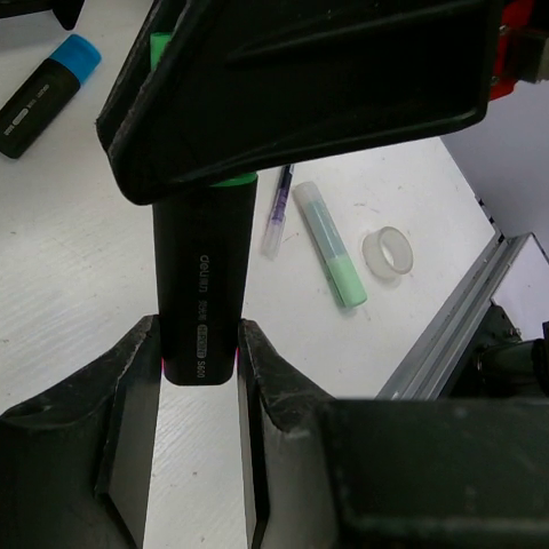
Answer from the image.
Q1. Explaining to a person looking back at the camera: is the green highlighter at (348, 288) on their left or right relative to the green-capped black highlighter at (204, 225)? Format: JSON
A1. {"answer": "left"}

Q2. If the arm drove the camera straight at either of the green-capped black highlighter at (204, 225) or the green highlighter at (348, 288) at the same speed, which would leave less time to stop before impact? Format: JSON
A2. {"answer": "the green-capped black highlighter"}

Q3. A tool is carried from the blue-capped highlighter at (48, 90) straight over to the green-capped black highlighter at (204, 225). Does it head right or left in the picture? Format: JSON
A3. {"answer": "right"}

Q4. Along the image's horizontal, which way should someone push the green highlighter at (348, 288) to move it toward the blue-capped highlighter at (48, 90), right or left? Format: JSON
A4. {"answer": "left"}

